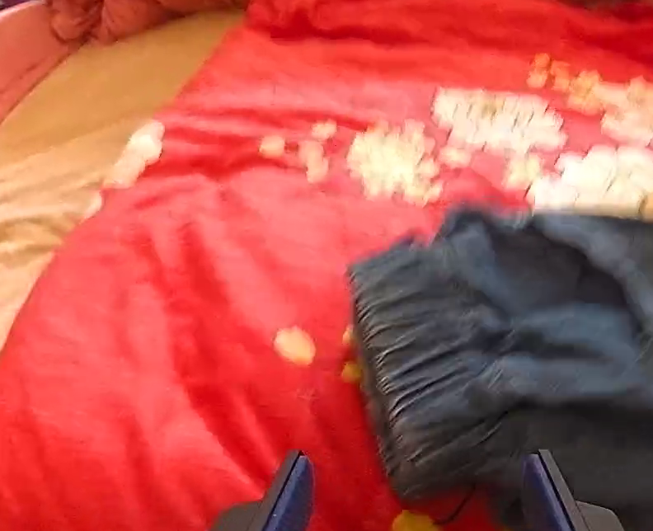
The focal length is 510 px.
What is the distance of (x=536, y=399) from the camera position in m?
0.160

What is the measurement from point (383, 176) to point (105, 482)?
24.9 cm

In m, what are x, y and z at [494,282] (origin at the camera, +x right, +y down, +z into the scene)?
(0.070, 0.006, 0.207)

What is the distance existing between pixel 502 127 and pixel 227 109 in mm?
220

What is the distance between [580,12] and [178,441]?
0.668 meters

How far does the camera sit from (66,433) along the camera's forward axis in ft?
0.609

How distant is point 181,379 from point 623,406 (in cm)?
17.8

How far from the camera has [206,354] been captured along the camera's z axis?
0.219 m

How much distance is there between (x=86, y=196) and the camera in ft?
1.191

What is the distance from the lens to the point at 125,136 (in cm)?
44.7

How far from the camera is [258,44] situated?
0.531 meters

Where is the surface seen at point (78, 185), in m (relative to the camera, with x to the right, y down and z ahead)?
(-0.204, -0.071, 0.380)

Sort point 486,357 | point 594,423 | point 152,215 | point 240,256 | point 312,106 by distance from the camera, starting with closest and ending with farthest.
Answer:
point 594,423 → point 486,357 → point 240,256 → point 152,215 → point 312,106

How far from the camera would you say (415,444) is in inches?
6.66

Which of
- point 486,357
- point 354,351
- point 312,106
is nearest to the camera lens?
point 486,357

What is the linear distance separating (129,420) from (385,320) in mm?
115

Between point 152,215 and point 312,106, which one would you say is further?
point 312,106

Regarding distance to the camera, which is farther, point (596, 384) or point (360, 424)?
point (360, 424)

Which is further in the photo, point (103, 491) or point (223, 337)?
point (223, 337)

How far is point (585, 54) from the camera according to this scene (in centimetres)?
52.2

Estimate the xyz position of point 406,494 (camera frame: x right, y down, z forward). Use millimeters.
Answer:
(27, 81, 166)

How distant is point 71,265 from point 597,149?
1.262ft

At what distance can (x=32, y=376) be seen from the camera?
20.8 centimetres
